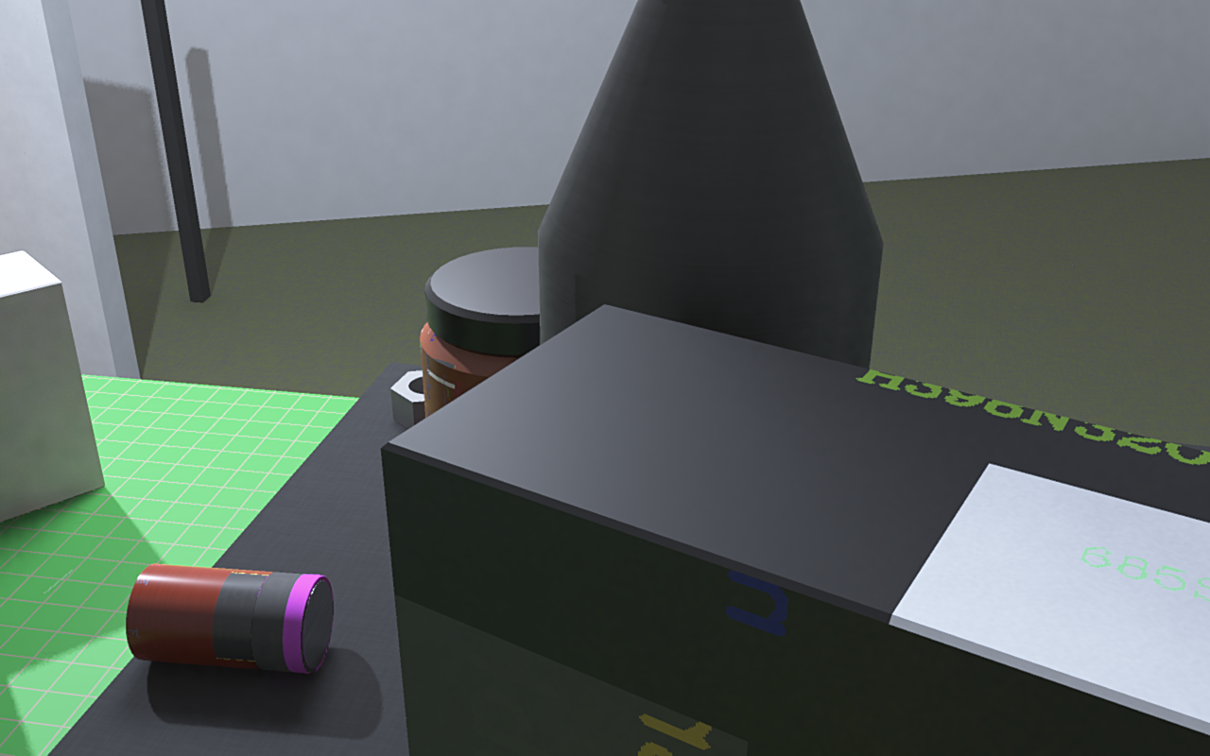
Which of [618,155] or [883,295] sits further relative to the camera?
[883,295]

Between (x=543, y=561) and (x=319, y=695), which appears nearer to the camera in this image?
(x=543, y=561)

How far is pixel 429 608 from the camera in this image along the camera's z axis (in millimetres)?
173

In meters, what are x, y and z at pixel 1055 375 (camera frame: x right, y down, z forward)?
(1.005, -0.005, 2.676)

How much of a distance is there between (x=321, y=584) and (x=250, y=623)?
27 millimetres

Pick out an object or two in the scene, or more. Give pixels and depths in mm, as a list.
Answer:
- battery [230,618]: 397 mm

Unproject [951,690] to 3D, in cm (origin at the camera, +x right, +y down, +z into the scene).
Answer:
(3.8, 3.4, 13.0)

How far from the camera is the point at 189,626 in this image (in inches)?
15.68

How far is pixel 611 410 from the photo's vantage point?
0.568ft

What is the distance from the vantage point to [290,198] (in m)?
3.548

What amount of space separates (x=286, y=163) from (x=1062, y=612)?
3.567m

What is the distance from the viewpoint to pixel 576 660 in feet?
0.526

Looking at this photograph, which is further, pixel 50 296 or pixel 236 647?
pixel 50 296

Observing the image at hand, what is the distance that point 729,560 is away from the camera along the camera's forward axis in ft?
0.461

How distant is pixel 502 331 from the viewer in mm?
379

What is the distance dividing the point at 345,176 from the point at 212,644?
3.293m

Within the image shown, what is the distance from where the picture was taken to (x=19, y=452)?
1.611ft
